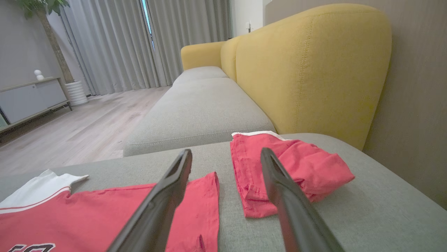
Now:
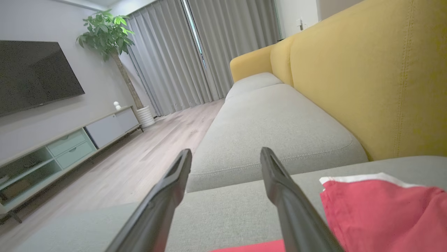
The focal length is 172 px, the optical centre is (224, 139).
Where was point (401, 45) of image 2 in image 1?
[301, 53]
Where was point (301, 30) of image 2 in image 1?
[248, 32]
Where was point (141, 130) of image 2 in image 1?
[69, 108]
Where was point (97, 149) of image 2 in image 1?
[9, 124]
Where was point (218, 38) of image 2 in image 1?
[170, 22]
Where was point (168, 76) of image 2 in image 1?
[110, 51]
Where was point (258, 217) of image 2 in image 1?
hidden
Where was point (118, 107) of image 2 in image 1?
[40, 78]
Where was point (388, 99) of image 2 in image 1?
[291, 92]
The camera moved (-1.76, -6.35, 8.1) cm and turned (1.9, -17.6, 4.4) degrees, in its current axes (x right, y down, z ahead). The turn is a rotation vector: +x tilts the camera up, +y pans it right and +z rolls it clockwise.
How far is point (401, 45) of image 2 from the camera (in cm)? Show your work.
In image 1: (301, 53)
Lens distortion: too large to triangulate
Estimated depth ~ 32.6 cm
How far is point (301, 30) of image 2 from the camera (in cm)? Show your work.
In image 1: (248, 32)
Lens distortion: small
With the camera's turn undone = (248, 32) rotated by (-1.9, 17.6, -4.4) degrees = (296, 27)
Parallax in x = 296 - 301 = -5 px, too small to triangulate
Estimated depth ~ 182.9 cm
